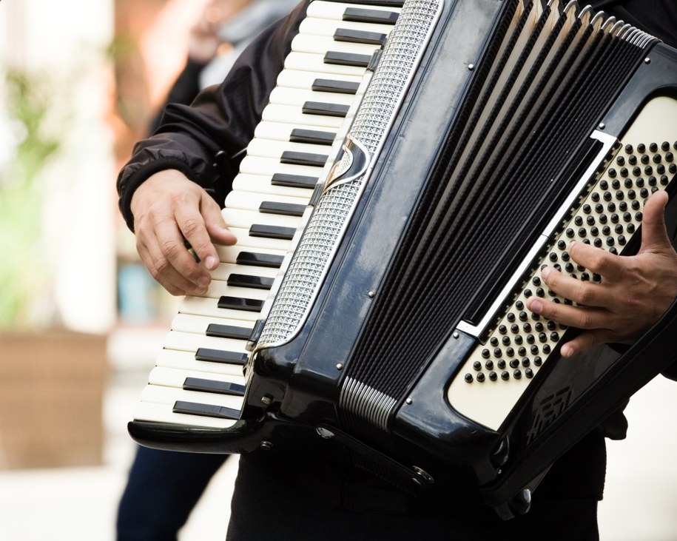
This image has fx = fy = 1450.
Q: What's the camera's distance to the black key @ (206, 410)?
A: Roughly 1621 millimeters.
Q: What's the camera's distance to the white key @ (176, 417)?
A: Roughly 1627 millimeters.
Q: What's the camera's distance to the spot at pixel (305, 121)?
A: Roughly 1723 millimeters.
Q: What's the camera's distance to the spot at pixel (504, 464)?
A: Roughly 1513 millimeters.
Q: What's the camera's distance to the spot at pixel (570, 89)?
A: Roughly 1575 millimeters.
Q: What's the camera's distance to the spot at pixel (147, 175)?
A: Roughly 1800 millimeters.
